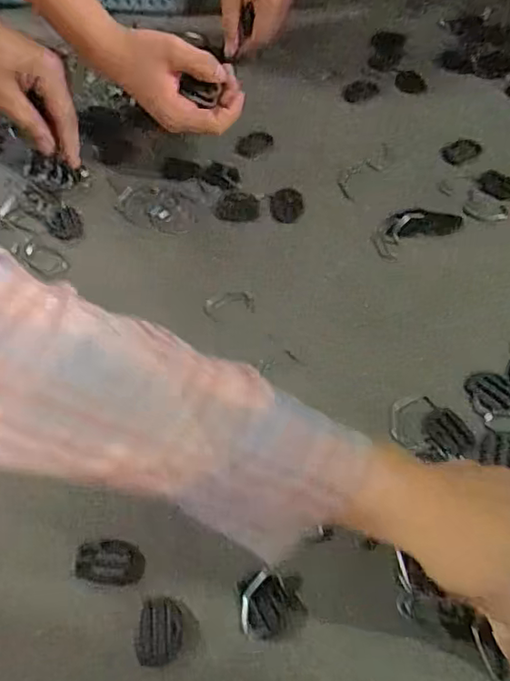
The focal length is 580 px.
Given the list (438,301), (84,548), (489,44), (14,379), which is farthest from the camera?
(489,44)

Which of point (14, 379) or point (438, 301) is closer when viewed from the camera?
point (14, 379)

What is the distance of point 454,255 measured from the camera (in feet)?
1.485

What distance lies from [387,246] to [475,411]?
0.482ft

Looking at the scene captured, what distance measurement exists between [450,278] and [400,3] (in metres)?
0.389

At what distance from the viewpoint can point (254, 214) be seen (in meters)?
0.481

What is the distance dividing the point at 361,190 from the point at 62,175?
10.23 inches

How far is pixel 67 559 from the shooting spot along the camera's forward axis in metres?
0.345

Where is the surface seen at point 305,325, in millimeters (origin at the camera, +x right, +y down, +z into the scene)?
(36, -11, 427)

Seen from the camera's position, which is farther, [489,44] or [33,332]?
[489,44]

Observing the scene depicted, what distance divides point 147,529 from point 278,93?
0.422 m

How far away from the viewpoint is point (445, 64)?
1.899 ft

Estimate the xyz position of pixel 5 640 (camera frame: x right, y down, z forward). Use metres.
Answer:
(-0.140, 0.167, 0.323)

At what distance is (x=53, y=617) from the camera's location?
32.9 centimetres

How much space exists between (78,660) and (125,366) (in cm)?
20.4

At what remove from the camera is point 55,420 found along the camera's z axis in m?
0.201

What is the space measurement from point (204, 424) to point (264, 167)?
0.341m

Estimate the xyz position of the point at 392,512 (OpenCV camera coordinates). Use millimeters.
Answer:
(56, 70, 240)

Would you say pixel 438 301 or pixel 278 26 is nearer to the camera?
pixel 438 301

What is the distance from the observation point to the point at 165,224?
0.484 m

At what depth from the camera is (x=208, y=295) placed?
44.3cm

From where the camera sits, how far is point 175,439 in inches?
8.45

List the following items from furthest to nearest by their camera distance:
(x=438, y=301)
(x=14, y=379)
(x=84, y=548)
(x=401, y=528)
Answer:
1. (x=438, y=301)
2. (x=84, y=548)
3. (x=401, y=528)
4. (x=14, y=379)
